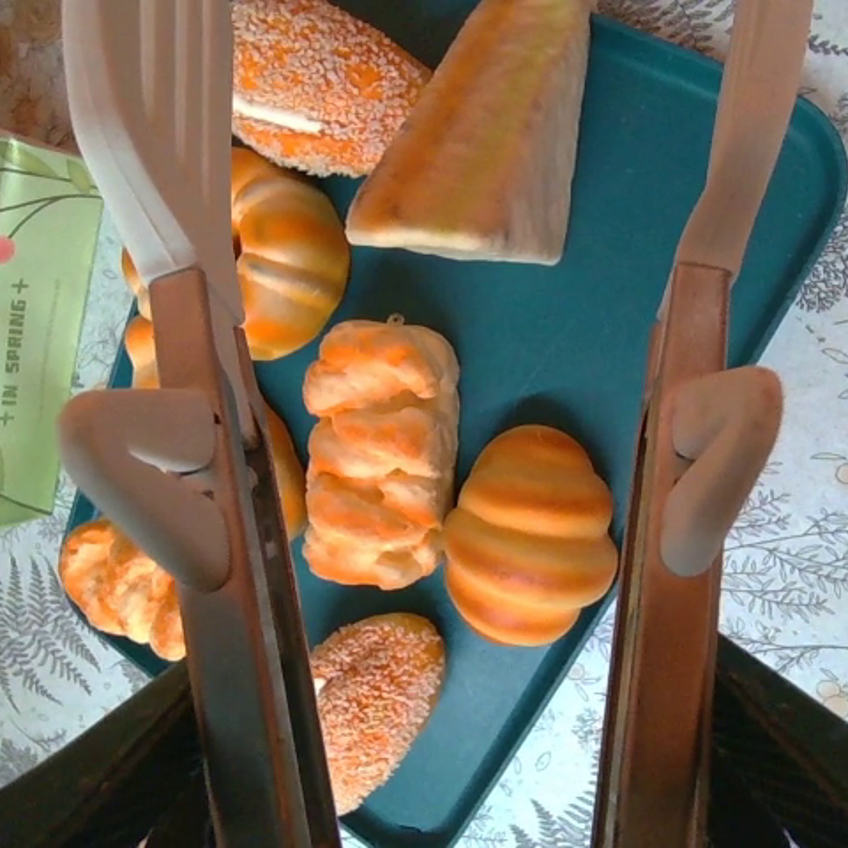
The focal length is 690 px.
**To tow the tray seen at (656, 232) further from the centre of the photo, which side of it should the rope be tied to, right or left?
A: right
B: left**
A: right

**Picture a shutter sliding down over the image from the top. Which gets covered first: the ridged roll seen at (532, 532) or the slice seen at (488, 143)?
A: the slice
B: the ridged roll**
A: the slice

